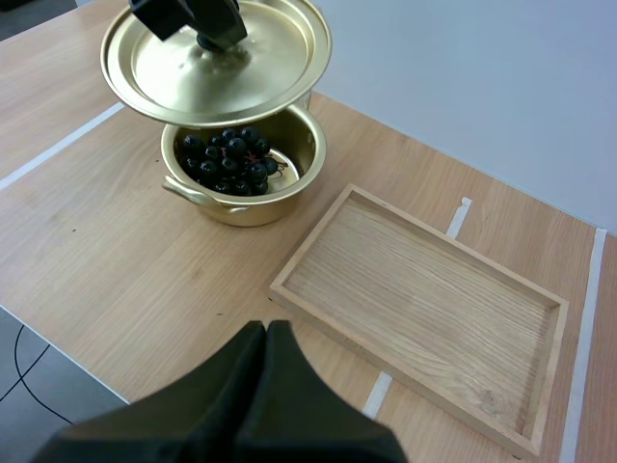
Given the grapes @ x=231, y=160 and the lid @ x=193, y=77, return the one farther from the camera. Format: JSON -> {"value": "grapes"}
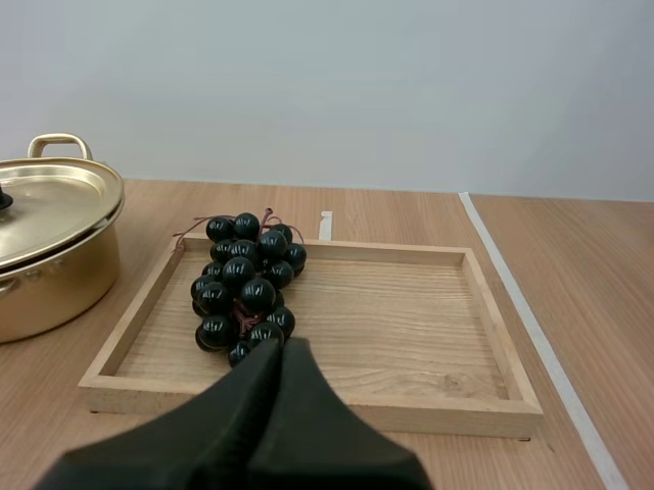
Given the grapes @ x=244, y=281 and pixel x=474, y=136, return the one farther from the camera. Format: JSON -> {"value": "pixel x=474, y=136"}
